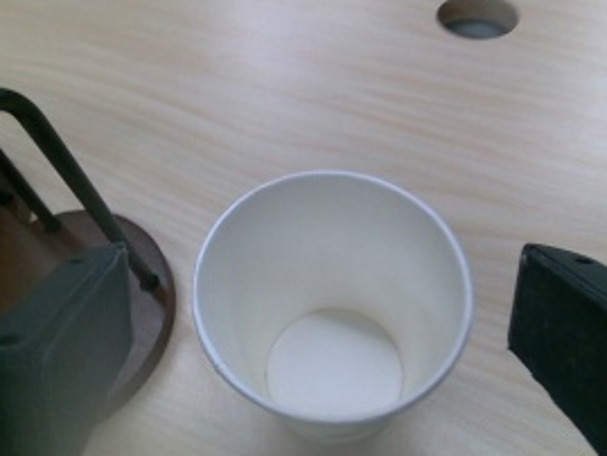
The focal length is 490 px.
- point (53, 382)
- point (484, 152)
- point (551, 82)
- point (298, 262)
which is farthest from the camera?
point (551, 82)

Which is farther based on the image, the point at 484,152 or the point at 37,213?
the point at 484,152

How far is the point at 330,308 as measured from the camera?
207 mm

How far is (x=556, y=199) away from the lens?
230 millimetres

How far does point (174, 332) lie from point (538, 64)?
243 millimetres

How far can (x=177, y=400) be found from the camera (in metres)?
0.190

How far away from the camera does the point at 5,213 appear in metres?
0.238

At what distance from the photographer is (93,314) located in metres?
0.077

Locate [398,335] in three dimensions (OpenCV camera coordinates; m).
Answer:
(0.037, 0.042, 0.194)

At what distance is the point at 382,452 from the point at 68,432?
0.132 metres

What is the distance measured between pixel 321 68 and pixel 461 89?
3.19 inches

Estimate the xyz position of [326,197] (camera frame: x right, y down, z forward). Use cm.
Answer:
(0.7, -1.0, 15.5)

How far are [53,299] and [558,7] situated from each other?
339mm

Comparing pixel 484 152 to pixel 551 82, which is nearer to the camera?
pixel 484 152

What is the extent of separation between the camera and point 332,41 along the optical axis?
0.311m

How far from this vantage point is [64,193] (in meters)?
0.258

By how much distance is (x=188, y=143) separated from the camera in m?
0.271

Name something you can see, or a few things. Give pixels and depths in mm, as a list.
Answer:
- empty cup (335,301): 203 mm
